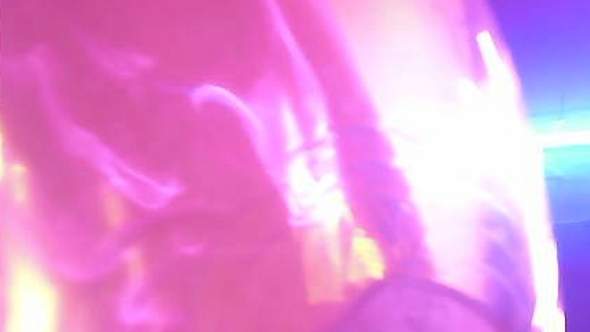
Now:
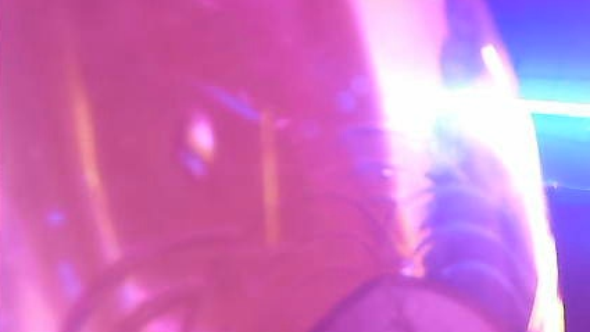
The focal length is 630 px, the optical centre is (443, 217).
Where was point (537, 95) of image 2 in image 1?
[589, 125]
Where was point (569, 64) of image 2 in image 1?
out of view
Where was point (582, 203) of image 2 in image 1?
out of view
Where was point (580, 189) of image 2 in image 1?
out of view
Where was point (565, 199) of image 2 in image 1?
out of view
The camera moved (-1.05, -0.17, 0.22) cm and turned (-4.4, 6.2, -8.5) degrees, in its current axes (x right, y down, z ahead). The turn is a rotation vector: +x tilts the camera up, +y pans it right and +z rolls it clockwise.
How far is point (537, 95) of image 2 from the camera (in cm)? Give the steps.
In image 1: (589, 125)
Lens distortion: small
Corrected for the turn = (589, 125) rotated by (4.4, -6.2, 8.5) degrees = (536, 95)
Shift in x = 536 - 537 = -1 px, too small to triangulate
Depth ≈ 162.3 cm
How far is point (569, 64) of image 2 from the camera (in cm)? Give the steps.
In image 1: out of view, so can't triangulate
Depth ≈ 159.9 cm
